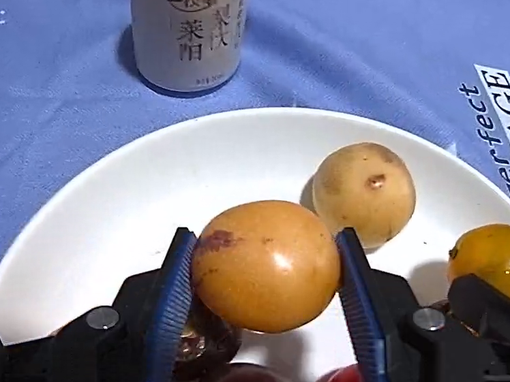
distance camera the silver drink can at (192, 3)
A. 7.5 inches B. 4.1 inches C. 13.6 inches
A
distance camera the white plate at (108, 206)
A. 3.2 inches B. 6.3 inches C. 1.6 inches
B
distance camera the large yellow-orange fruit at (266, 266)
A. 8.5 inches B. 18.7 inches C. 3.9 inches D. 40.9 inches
C
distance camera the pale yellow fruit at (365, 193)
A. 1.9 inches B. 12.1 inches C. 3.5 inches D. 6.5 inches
D
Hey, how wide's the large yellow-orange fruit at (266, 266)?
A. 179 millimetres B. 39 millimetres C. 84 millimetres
B
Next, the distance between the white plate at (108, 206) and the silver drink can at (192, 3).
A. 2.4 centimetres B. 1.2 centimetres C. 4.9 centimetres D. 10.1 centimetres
D
